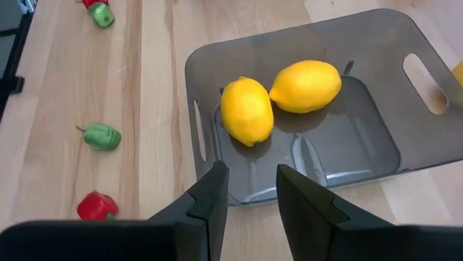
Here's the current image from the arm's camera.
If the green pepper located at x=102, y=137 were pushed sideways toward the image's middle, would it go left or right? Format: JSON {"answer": "right"}
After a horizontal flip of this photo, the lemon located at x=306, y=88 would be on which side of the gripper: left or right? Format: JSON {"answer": "left"}
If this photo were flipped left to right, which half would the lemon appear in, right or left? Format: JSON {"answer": "left"}
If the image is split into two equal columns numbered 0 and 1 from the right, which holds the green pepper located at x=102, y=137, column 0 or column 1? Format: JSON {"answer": "column 1"}
